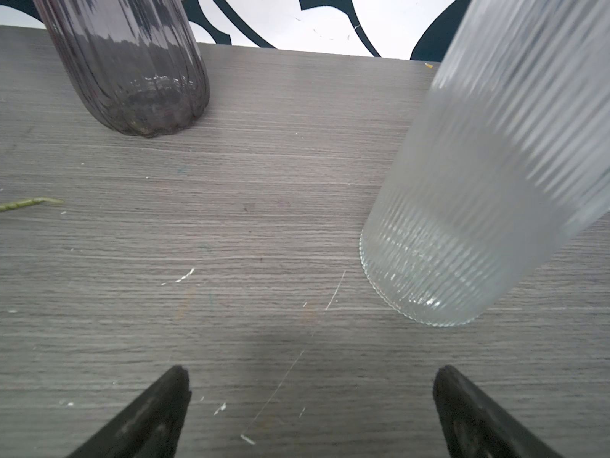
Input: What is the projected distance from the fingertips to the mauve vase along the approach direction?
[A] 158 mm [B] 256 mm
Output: [A]
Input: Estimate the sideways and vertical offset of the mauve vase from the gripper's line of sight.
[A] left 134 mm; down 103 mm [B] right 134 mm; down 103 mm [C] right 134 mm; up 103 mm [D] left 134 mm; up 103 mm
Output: [D]
